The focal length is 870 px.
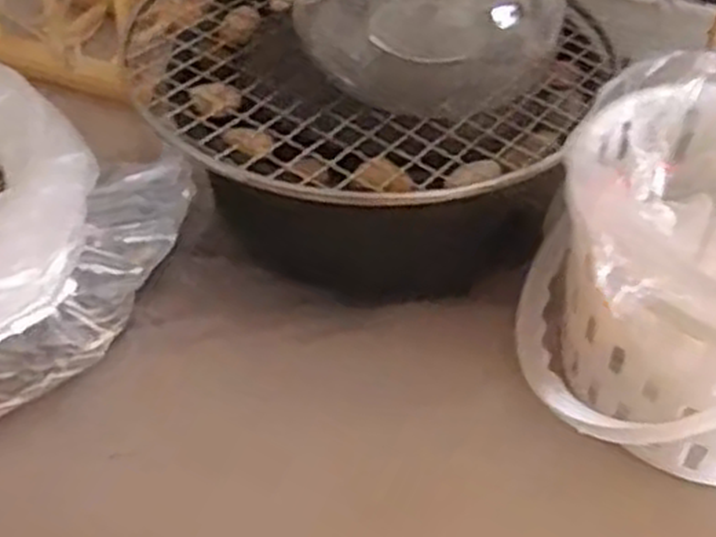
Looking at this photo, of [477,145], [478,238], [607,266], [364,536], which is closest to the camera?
[607,266]

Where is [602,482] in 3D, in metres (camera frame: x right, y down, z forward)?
(0.118, 0.103, 0.417)

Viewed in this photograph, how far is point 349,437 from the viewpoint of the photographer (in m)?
0.42

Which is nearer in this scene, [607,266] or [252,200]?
[607,266]

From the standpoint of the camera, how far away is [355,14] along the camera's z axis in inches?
17.44

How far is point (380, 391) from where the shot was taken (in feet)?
1.44

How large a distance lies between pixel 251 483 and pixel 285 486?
15 mm

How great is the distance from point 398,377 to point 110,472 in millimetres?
139

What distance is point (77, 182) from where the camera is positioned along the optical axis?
16.03 inches

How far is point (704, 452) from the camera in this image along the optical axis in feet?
1.26

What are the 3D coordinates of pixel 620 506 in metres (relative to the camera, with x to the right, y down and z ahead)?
(0.124, 0.112, 0.410)

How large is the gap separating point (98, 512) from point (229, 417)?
6.7 centimetres

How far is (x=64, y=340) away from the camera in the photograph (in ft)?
1.43

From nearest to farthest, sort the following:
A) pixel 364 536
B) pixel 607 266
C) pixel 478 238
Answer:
pixel 607 266
pixel 364 536
pixel 478 238

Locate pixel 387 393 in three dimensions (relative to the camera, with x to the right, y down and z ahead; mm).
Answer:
(15, 62, 440)

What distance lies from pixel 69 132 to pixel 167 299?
0.329 ft

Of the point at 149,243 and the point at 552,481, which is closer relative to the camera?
the point at 552,481

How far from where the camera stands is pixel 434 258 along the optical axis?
0.49 metres

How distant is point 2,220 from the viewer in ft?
1.29

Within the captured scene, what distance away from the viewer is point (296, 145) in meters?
0.43

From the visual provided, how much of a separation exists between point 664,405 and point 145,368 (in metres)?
0.25

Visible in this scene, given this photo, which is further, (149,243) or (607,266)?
(149,243)
